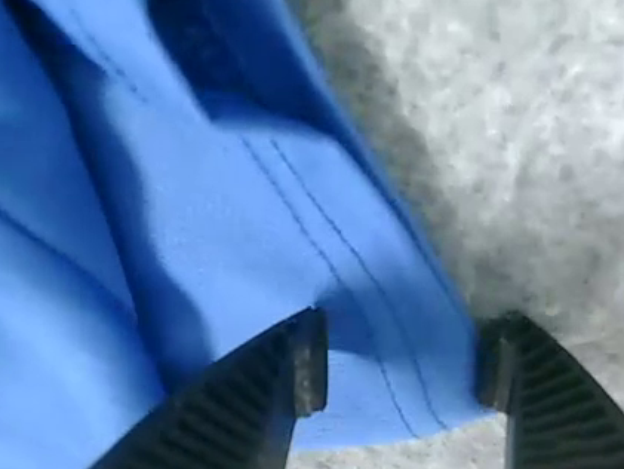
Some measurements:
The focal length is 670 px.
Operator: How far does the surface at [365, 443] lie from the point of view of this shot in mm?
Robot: It's about 136mm away.
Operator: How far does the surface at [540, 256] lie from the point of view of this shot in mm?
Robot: It's about 104mm away.
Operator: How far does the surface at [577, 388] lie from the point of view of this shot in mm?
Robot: It's about 99mm away.
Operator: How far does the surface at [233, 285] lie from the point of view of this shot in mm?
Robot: It's about 124mm away.
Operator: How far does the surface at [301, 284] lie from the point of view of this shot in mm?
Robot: It's about 121mm away.
